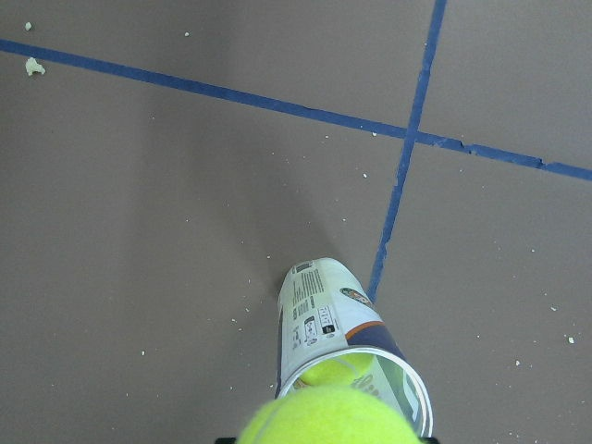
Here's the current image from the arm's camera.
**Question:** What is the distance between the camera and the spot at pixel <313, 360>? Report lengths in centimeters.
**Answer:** 21.9

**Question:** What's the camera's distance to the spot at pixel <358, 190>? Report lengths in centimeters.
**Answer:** 39.2

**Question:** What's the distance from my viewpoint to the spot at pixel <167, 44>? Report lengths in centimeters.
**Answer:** 36.9

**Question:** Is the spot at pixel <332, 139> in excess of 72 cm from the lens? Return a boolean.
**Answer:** False

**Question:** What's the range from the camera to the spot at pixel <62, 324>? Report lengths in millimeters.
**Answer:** 405

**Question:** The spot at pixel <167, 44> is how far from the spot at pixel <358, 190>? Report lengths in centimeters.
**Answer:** 20.9

